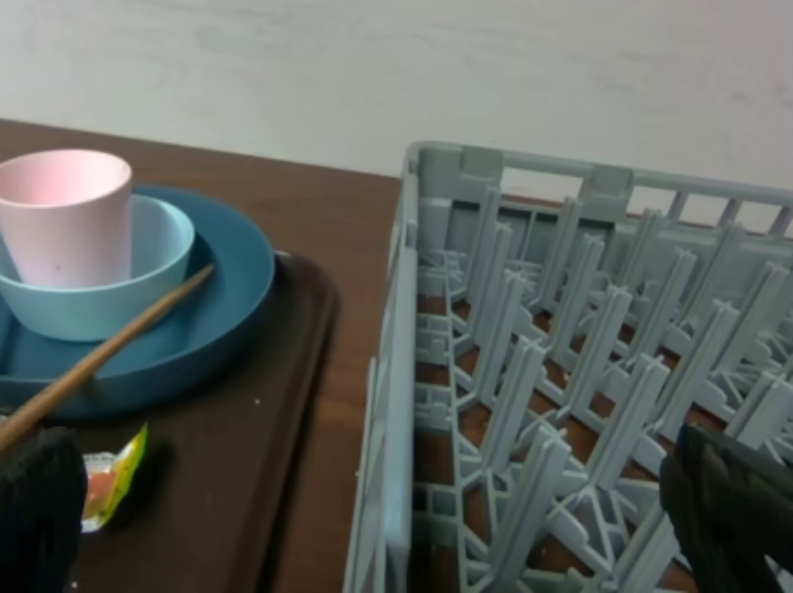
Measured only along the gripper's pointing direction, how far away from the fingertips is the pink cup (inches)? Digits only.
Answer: 8.5
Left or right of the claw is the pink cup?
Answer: left
